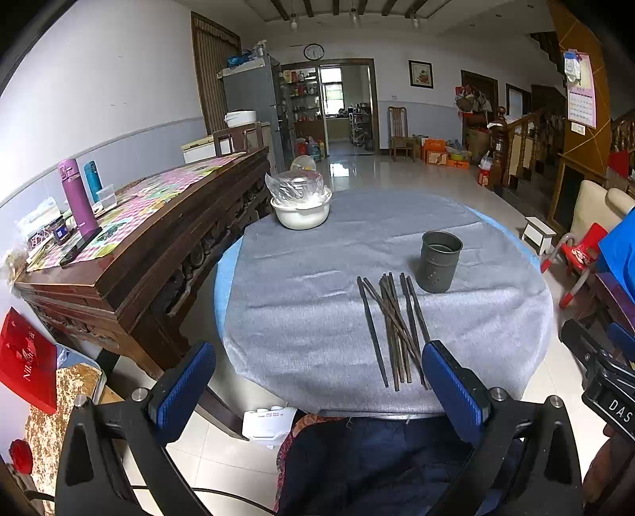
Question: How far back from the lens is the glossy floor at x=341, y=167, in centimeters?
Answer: 361.3 centimeters

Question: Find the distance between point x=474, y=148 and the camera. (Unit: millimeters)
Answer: 3496 millimeters

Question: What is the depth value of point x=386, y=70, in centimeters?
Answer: 316.6 centimeters

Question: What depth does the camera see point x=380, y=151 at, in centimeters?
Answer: 423.4 centimeters

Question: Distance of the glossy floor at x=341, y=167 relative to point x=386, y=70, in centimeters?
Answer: 225.7 centimeters

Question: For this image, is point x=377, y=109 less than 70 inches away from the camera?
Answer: no

